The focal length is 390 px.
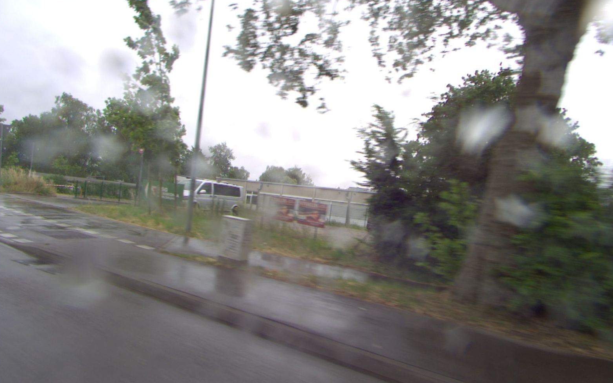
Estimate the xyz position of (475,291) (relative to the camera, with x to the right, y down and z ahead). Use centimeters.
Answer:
(261, 148, 584)

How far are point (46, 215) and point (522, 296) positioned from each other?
1348 centimetres

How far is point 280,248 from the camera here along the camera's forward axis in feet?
38.5

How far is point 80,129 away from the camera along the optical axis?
69647 millimetres

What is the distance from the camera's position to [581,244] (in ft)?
16.5

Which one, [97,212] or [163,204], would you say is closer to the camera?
[97,212]

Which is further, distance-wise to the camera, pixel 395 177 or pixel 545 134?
pixel 395 177

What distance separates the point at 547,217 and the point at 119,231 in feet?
34.2

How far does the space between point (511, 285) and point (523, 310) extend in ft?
1.23

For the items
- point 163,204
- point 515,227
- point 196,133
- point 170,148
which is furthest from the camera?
point 163,204

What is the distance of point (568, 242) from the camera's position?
5009 mm

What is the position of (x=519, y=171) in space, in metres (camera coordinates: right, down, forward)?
(3.23, -0.29, 5.79)

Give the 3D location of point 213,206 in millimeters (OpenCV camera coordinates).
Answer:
(-3961, 613, 16556)

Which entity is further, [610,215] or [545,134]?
[545,134]

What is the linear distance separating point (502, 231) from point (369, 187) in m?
7.33

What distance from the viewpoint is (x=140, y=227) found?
12535 millimetres

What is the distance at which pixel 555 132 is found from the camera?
19.0 feet

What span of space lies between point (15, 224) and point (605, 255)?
41.7 ft

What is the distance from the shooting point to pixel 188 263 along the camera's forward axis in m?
7.77

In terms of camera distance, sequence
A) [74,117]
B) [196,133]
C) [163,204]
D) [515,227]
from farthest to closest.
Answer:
[74,117] > [163,204] > [196,133] > [515,227]

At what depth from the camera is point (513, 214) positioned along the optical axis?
226 inches

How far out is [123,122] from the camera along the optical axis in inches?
539

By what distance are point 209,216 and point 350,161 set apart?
22.7 ft
